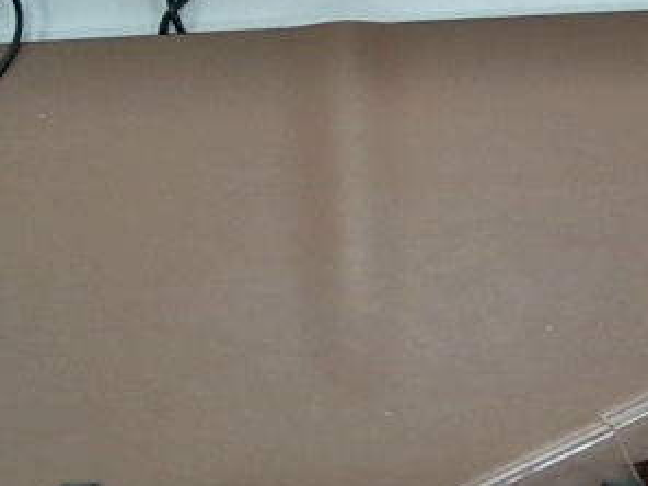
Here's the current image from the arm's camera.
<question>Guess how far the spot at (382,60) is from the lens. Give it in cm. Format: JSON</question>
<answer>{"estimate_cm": 64.3}</answer>
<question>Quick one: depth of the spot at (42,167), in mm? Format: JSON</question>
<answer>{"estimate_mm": 643}</answer>
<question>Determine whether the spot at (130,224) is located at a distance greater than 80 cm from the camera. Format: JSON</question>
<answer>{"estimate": false}</answer>
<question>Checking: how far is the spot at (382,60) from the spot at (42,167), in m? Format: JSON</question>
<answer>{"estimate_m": 0.256}</answer>
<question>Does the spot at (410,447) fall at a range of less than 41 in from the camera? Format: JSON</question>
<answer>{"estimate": true}</answer>
